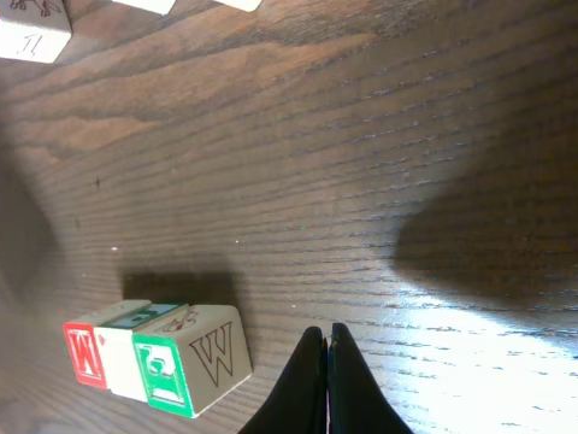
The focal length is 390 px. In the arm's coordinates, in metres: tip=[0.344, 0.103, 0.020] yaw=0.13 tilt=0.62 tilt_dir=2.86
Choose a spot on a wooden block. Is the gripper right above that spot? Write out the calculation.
Wooden block: pixel (80, 327)
Where the gripper would land: (374, 312)
Offset right in the image ≈ -0.129 m
Offset up in the image ≈ -0.031 m
Image right, in the arm's axes = (cos(yaw), sin(yaw)) = (cos(0.13), sin(0.13)) = (0.992, 0.130)
Image up, in the arm's axes = (-sin(yaw), cos(yaw)) = (-0.130, 0.992)
Move = offset right · image right + offset up · image up = -0.129 · (0.992, 0.130) + (-0.031) · (-0.130, 0.992) = (-0.124, -0.048) m
New position = tip + move = (0.344, 0.103) + (-0.124, -0.048) = (0.220, 0.055) m
Length of the move = √((-0.124)² + (-0.048)²) = 0.133 m
Lined up (within 0.02 m)? 0.133 ≥ 0.02, so no
